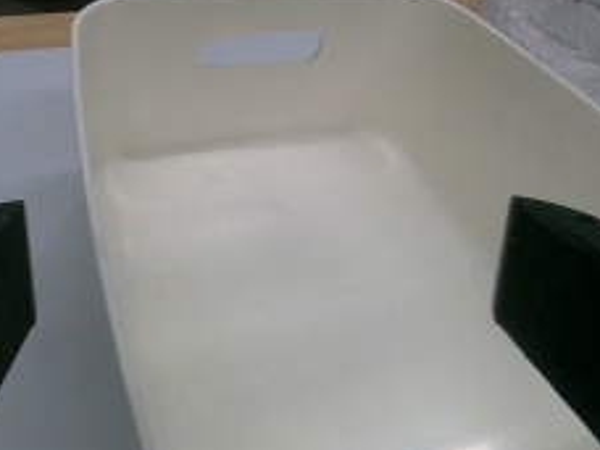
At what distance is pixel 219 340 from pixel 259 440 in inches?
1.75

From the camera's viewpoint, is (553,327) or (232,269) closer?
(553,327)

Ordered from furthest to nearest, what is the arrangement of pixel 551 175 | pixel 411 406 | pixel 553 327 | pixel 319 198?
pixel 319 198 > pixel 551 175 > pixel 411 406 > pixel 553 327

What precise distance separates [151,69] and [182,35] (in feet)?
0.077

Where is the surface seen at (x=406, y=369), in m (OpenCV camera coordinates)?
(0.043, 0.060, 0.254)

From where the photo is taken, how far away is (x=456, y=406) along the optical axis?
246mm

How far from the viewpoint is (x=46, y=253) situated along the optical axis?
25.5 cm

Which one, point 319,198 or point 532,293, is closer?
point 532,293

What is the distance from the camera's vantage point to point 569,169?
26.2 cm

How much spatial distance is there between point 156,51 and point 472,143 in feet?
0.549

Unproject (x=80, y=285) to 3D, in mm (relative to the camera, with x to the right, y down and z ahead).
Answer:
(-99, 28, 247)

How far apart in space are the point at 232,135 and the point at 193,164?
1.21 inches

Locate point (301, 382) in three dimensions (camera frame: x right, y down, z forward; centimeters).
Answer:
(-0.1, 6.4, 23.9)

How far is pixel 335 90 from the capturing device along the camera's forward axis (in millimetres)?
336

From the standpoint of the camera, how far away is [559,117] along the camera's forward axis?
265 mm

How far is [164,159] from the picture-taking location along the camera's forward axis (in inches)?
12.38

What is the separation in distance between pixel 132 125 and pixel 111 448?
166 millimetres

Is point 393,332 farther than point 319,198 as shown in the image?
No

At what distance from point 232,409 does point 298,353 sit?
0.039 m

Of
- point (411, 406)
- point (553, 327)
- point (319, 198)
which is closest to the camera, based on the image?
point (553, 327)

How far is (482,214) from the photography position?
30.7 centimetres

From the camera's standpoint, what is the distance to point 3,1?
1.599 meters

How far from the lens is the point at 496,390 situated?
0.255 metres
